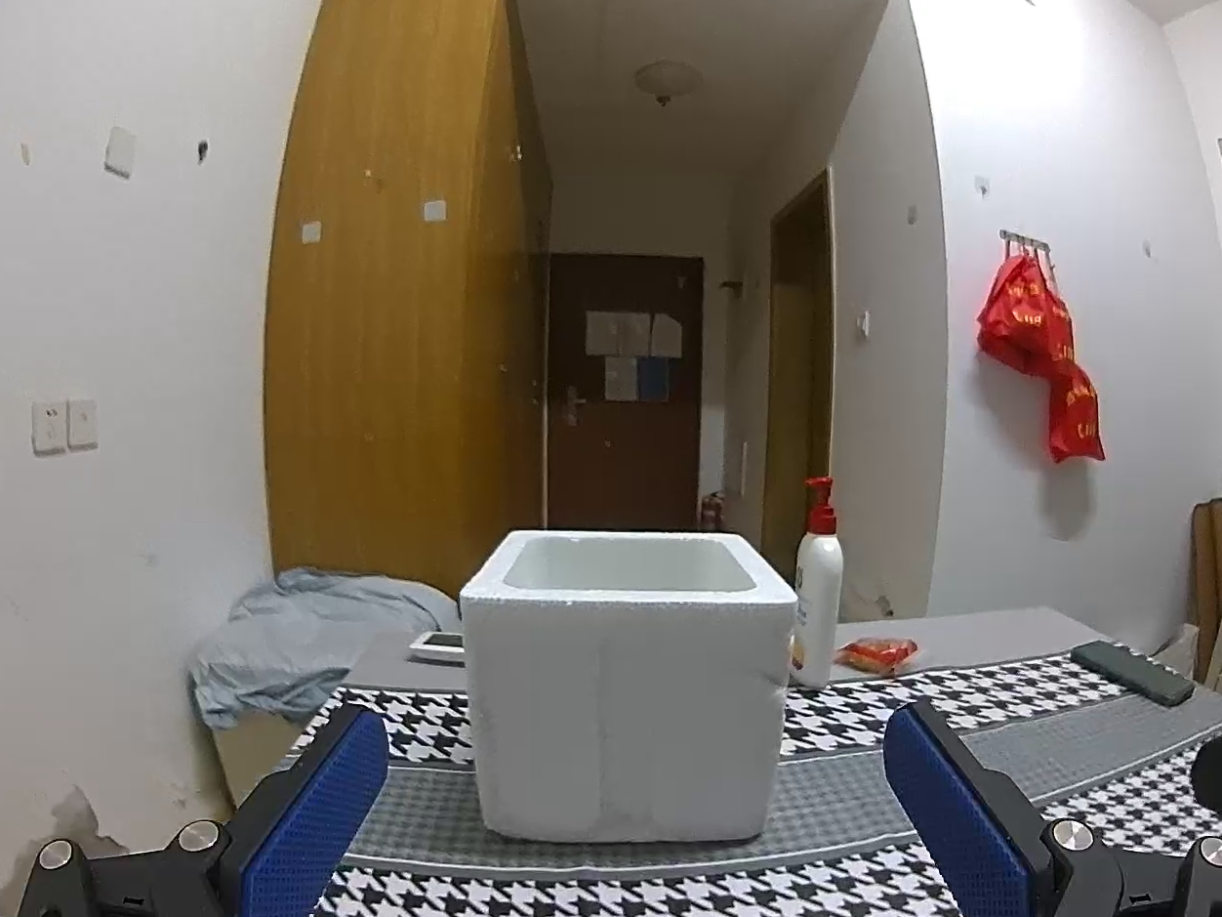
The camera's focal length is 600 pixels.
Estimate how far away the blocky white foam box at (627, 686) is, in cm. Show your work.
True size ≈ 17.3 cm
Edge pixels: (468, 686), (785, 686)
Apparent size = 785 - 468 = 317 px
Distance = focal length * true size / apparent size = 600 * 17.3 / 317 = 32.7 cm
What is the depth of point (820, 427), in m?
2.64
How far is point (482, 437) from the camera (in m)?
1.80
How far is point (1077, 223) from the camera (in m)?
1.34
